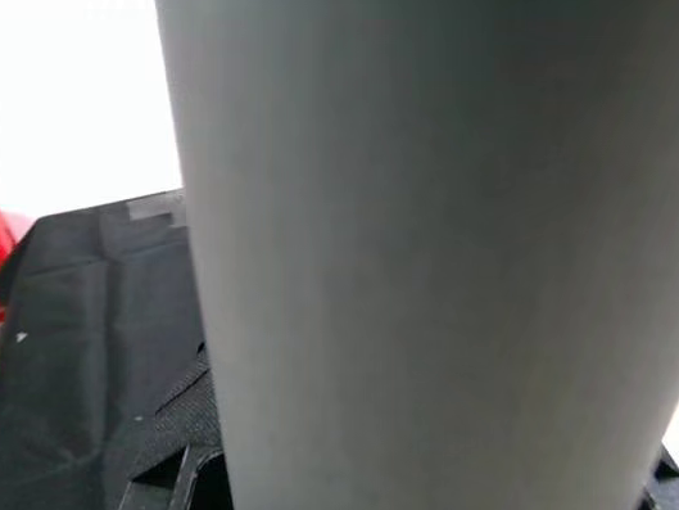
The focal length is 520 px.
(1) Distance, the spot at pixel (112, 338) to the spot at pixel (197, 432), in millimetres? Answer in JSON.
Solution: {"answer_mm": 467}
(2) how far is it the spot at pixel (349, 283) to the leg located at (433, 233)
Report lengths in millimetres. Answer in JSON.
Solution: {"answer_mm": 8}
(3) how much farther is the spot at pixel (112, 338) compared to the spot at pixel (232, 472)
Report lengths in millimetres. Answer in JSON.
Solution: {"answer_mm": 426}
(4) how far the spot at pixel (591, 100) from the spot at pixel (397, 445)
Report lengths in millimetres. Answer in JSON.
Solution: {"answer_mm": 36}
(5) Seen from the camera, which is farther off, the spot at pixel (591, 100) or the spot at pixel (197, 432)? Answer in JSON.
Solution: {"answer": "spot at pixel (197, 432)"}
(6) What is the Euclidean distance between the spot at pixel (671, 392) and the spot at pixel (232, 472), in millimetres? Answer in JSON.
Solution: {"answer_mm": 49}
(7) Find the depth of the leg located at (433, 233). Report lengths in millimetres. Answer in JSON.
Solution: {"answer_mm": 42}
